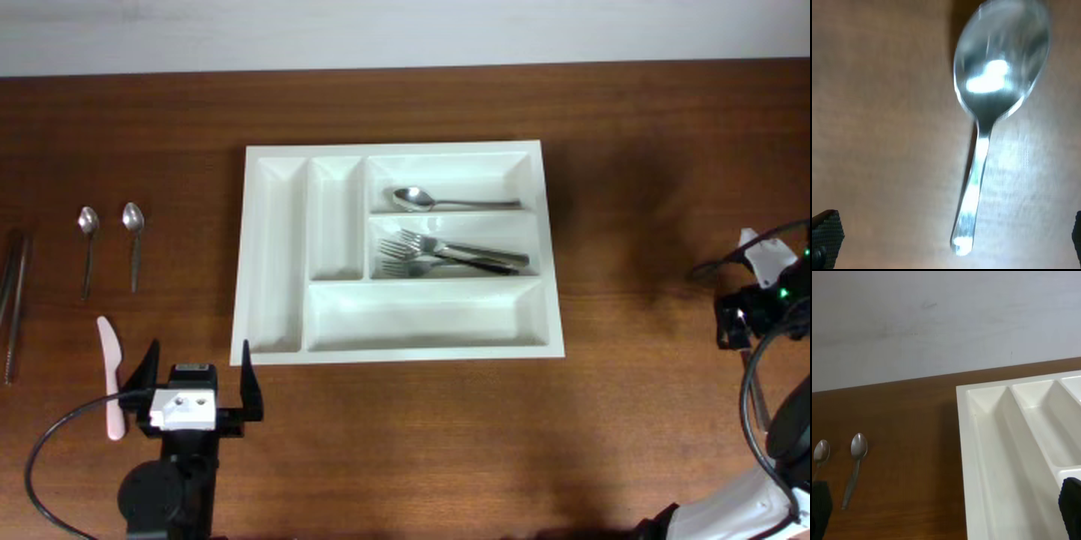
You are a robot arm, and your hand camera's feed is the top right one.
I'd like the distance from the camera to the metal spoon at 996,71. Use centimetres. 11.5 cm
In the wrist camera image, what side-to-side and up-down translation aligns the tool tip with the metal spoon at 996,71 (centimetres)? Right: 2.0 cm and up: 5.0 cm
